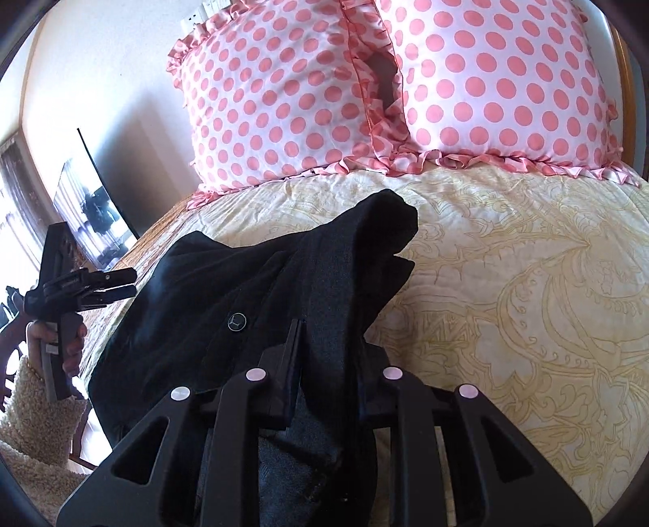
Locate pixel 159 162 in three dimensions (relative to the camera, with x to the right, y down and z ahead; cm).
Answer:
(-58.4, -35.7, 69.2)

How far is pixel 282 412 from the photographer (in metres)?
0.06

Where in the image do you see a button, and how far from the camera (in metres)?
(236, 321), 0.162 metres

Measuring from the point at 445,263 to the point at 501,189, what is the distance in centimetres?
14.6

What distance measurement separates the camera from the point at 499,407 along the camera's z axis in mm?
93

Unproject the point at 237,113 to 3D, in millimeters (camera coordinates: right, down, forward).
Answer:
(-163, -281, 389)

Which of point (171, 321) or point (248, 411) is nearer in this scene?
point (248, 411)

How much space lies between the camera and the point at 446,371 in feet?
0.40

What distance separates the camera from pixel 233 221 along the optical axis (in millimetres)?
376

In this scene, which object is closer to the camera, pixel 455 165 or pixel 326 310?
pixel 326 310

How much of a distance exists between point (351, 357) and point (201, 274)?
178 millimetres

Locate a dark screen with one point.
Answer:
(93, 202)

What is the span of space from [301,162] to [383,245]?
304mm

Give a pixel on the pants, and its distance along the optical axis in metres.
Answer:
[325,275], 0.128 metres

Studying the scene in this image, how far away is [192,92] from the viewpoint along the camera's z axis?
40.2cm

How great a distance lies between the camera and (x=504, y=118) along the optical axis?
8.78 inches

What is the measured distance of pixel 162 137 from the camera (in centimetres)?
61.6

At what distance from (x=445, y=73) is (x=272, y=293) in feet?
1.13

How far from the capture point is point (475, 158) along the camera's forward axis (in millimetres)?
282
